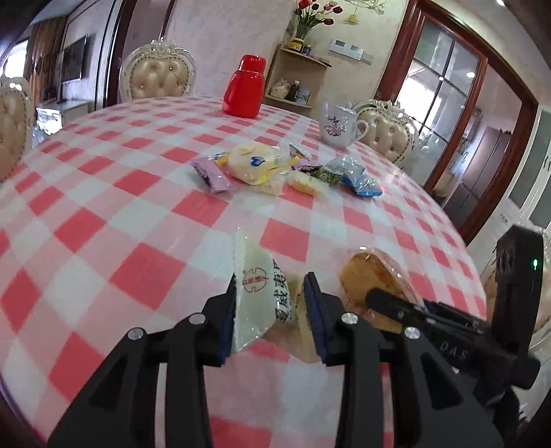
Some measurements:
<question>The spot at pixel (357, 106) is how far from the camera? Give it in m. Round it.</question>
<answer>~1.29 m.</answer>
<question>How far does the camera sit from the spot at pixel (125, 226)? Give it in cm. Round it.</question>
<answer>~19 cm.</answer>
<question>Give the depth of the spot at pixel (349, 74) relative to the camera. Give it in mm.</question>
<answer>~1194 mm.</answer>
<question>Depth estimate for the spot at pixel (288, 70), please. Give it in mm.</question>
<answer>~1211 mm.</answer>
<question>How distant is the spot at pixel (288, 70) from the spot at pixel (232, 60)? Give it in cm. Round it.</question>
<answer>~40 cm.</answer>
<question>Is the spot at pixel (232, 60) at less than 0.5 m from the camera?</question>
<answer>Nope.</answer>
